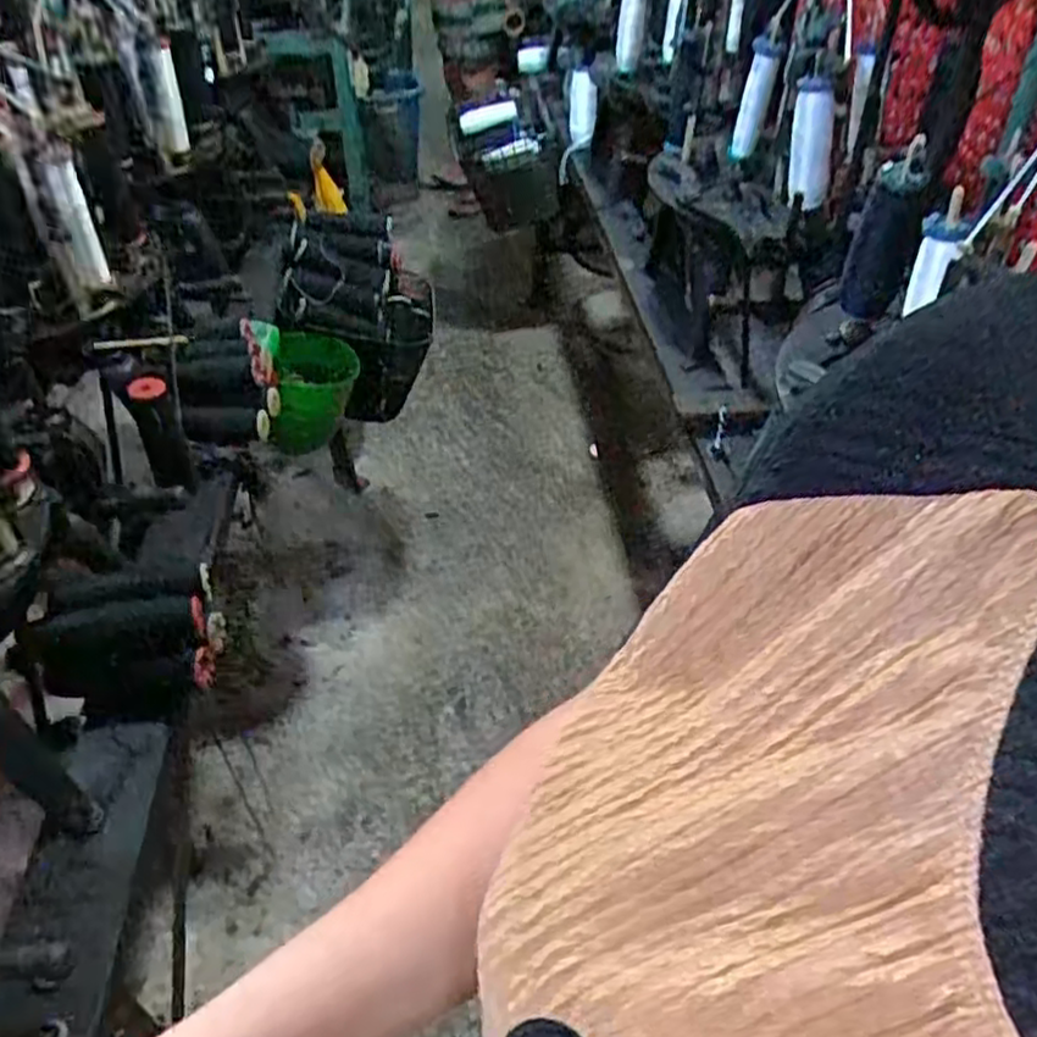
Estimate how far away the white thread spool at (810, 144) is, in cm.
106.0
